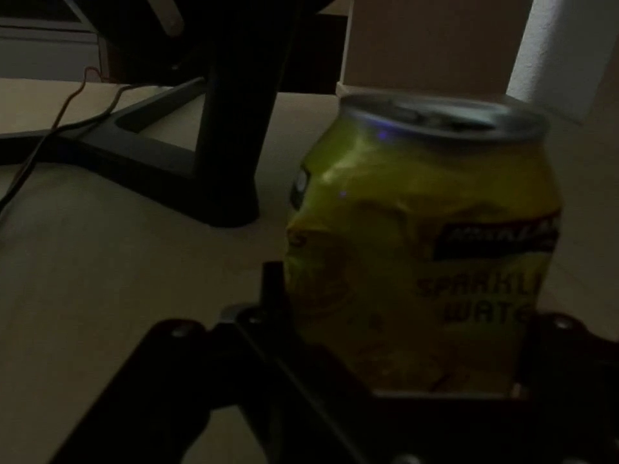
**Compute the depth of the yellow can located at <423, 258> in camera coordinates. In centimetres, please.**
about 11.7 centimetres

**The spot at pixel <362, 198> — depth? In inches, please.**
about 4.4 inches

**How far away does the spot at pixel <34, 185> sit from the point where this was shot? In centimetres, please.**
about 32.6 centimetres

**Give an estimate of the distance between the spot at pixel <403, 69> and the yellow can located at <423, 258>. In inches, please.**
about 23.5 inches

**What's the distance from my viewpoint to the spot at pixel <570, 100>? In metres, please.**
about 0.595 metres

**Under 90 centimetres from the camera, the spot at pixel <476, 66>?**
yes

